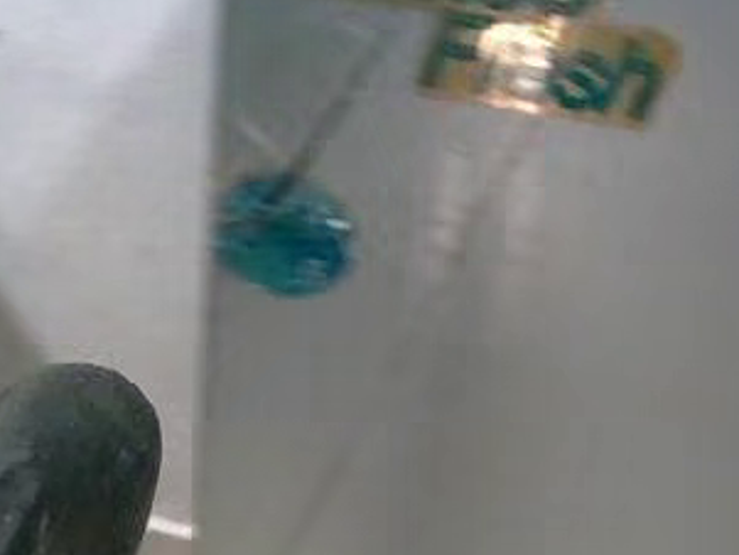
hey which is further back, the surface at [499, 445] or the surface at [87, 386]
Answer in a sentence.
Measured from the camera, the farther of the surface at [499, 445] and the surface at [87, 386] is the surface at [499, 445].
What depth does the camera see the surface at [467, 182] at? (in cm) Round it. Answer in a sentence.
The camera sees the surface at [467, 182] at a depth of 49 centimeters.
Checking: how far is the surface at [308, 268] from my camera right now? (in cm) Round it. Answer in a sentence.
Along the camera's viewing axis, the surface at [308, 268] is 53 centimeters out.
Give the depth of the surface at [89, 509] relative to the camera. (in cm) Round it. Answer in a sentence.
Looking through the camera, the surface at [89, 509] is about 8 centimeters away.
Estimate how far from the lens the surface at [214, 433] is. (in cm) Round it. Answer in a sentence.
From the look of it, the surface at [214, 433] is 58 centimeters from the camera.
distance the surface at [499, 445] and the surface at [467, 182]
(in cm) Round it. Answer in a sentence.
In the real scene, the surface at [499, 445] and the surface at [467, 182] are separated by 15 centimeters, point to point.
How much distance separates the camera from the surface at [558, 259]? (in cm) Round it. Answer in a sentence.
The surface at [558, 259] sits 50 centimeters from the camera.
